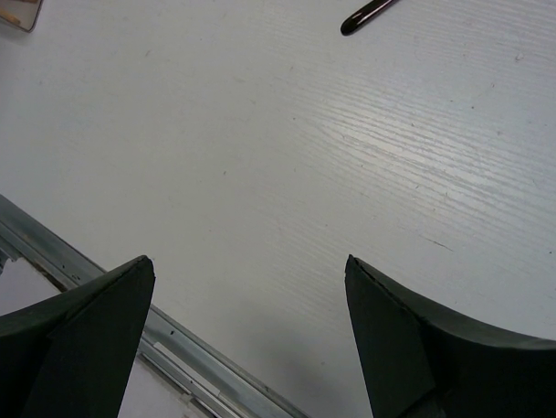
The distance from the fingertips to the dark utensil handle is 22 cm.
